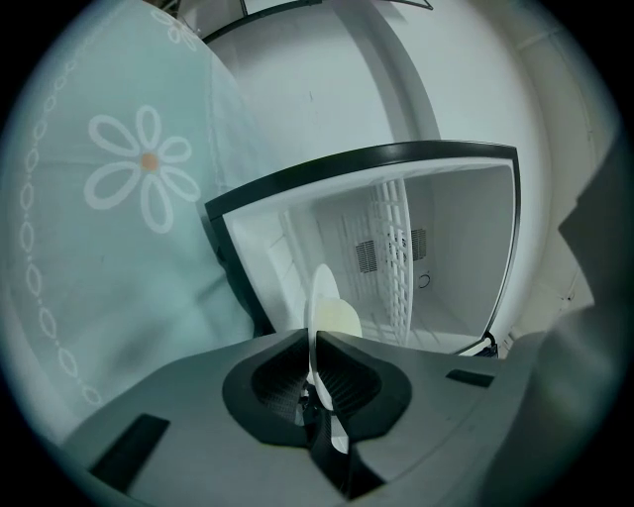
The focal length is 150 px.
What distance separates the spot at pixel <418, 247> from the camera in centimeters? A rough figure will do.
Looks like 35 centimeters.

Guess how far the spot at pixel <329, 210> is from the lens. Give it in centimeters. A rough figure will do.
About 33 centimeters.

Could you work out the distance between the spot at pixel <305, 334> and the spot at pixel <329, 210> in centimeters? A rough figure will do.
Just about 28 centimeters.

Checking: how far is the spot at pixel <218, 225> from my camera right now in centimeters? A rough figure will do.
Depth: 15 centimeters.

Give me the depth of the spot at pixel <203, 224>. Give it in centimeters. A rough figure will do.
I'd say 16 centimeters.

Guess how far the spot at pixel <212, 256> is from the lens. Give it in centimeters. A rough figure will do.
17 centimeters from the camera.

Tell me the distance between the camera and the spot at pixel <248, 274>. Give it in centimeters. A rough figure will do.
Close to 17 centimeters.

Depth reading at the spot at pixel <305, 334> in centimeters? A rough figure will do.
10 centimeters or so.

